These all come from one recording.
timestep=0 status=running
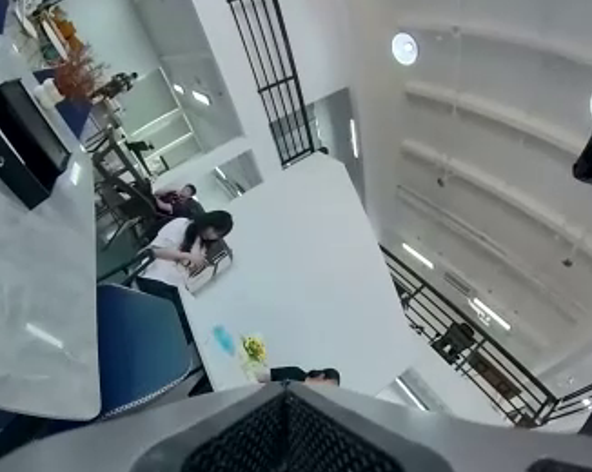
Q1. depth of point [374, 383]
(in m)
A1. around 2.40 m

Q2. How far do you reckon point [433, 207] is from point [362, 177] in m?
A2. around 1.84 m

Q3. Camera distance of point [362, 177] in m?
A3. around 6.43 m

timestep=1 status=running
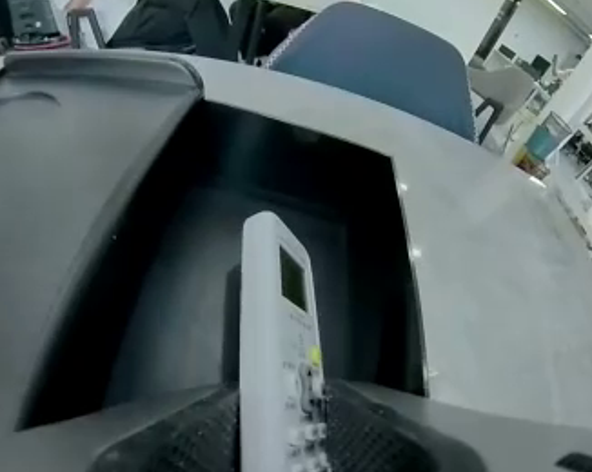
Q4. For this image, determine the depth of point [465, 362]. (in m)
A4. around 0.16 m

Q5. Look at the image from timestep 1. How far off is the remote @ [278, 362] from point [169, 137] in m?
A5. around 0.10 m

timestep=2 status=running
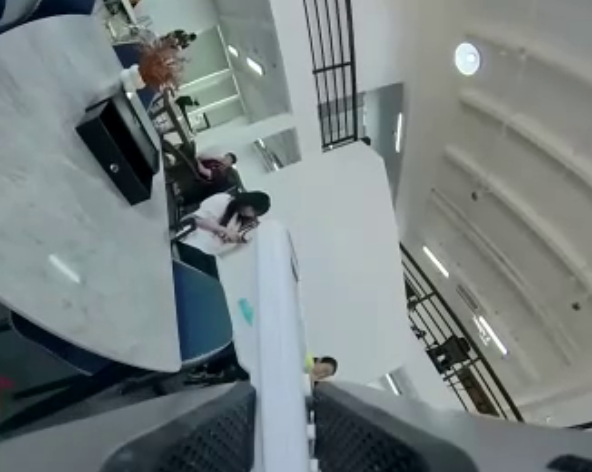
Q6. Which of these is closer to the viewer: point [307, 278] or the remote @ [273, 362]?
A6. the remote @ [273, 362]

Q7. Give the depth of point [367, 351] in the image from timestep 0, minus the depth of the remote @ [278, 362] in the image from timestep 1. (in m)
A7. 2.48 m

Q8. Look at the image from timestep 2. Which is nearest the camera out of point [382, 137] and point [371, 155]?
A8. point [371, 155]

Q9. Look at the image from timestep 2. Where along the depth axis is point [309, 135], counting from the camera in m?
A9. around 4.85 m

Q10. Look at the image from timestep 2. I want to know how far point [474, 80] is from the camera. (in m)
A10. around 4.38 m

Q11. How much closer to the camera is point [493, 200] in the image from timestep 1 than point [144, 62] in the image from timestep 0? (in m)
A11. 4.33 m

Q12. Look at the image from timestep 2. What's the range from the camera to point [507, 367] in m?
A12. around 4.80 m

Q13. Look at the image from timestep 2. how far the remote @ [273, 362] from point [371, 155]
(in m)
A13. around 4.88 m

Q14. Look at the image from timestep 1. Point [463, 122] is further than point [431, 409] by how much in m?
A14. around 0.40 m

